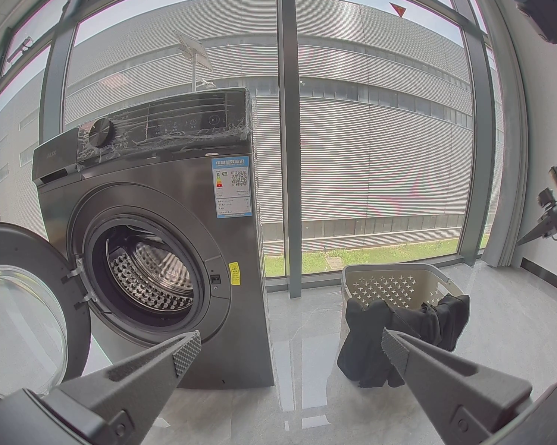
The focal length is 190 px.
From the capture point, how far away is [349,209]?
3.487 feet

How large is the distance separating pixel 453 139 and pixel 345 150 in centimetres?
85.6

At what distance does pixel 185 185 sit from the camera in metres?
0.34

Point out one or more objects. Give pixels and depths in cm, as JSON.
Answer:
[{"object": "drum", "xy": [145, 276], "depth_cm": 57.0}]

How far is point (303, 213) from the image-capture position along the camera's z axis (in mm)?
1052

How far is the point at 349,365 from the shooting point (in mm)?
420

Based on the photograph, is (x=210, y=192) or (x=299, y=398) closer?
(x=210, y=192)

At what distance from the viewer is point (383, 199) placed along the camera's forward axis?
1.06 meters

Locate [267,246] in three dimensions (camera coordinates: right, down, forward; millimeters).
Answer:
(-60, 135, 1067)

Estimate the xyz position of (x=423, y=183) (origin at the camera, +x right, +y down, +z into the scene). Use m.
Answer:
(0.926, -0.263, 1.052)

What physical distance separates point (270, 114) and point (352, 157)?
483 mm

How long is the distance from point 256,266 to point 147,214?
24.8 cm

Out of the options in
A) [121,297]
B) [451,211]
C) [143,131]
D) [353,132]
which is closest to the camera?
[143,131]

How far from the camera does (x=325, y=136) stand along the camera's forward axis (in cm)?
94.3

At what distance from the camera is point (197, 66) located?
801mm

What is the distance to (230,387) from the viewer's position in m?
0.50

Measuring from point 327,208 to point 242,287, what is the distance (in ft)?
2.53

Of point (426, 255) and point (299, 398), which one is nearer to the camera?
point (299, 398)
